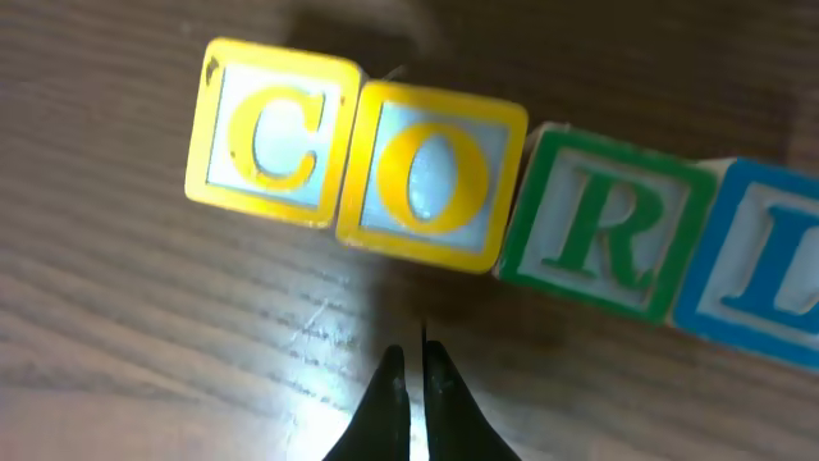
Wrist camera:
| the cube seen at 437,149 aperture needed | 2.9 cm |
